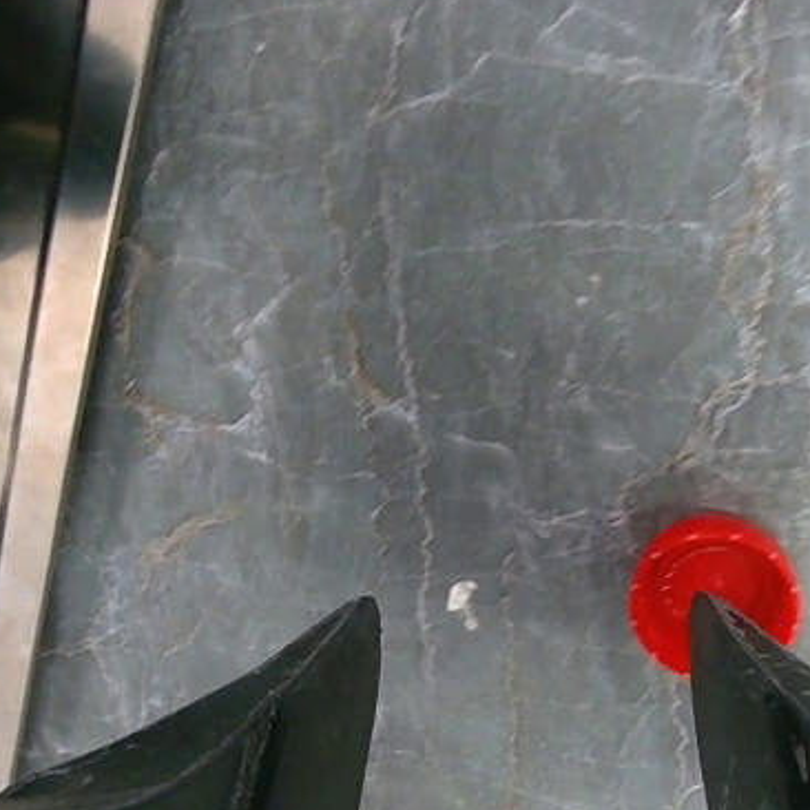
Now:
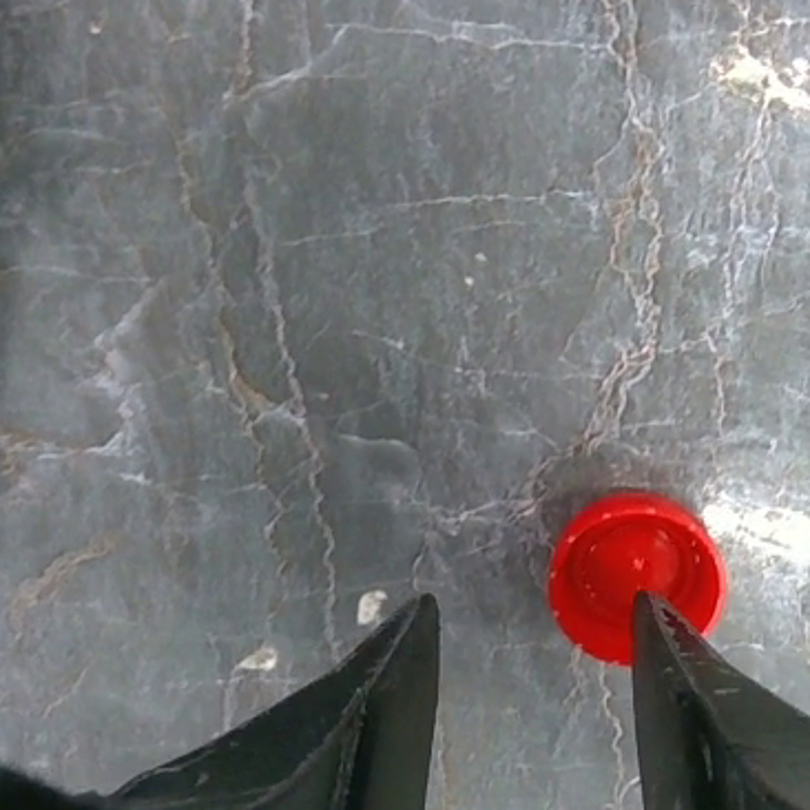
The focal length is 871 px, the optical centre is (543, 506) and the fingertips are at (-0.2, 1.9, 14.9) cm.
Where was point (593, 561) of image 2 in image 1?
[675, 576]
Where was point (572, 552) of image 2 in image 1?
[655, 565]
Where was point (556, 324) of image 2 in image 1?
[661, 348]
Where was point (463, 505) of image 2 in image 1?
[556, 510]
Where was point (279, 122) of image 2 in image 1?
[418, 140]
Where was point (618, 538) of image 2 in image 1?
[701, 557]
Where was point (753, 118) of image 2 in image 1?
out of view
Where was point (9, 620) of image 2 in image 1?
[139, 572]
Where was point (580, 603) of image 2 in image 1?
[659, 614]
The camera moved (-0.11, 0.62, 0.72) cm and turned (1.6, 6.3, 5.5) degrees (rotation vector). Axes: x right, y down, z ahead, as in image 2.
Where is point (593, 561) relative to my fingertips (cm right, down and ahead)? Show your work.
Same point in image 1: (675, 576)
Lens distortion: small
With the camera's turn undone = (675, 576) rotated by (-1.6, -6.3, -5.5) degrees = (586, 591)
Parallax in y = 591 - 561 = 30 px
Pixels from centre = 591 - 506 = 85 px
Depth = (focal length * move down - pixels from centre * move ahead) / parallax = (871 * 0.62 - 85 * 0.72) / 30 = (540.02 - 61.2) / 30 = 478.82 / 30 = 16.0 cm
Right of the camera = (x - centre x) * depth / focal length = (593 - 543) * 16.0 / 871 = 0.9 cm
Down from the camera = (y - centre y) * depth / focal length = (561 - 506) * 16.0 / 871 = 1.0 cm
From the fingertips = (right, down, depth) - fingertips = (0.9, 1.0, 16.0) - (-0.2, 1.9, 14.9) = (1.1, -0.9, 1.1) cm
Between the fingers? maybe
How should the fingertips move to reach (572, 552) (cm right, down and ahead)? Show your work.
Same point in image 1: (655, 565)
Lens distortion: small
With the camera's turn undone = (655, 565) rotated by (-1.6, -6.3, -5.5) degrees = (565, 583)
Parallax in y = 583 - 552 = 31 px
Pixels from centre = 583 - 506 = 77 px
Depth = (focal length * move down - pixels from centre * move ahead) / parallax = (871 * 0.62 - 77 * 0.72) / 31 = (540.02 - 55.44) / 31 = 484.58 / 31 = 15.6 cm
Right of the camera = (x - centre x) * depth / focal length = (572 - 543) * 15.6 / 871 = 0.5 cm
Down from the camera = (y - centre y) * depth / focal length = (552 - 506) * 15.6 / 871 = 0.8 cm
From the fingertips = (right, down, depth) - fingertips = (0.5, 0.8, 15.6) - (-0.2, 1.9, 14.9) = (0.7, -1.1, 0.7) cm
Between the fingers? maybe
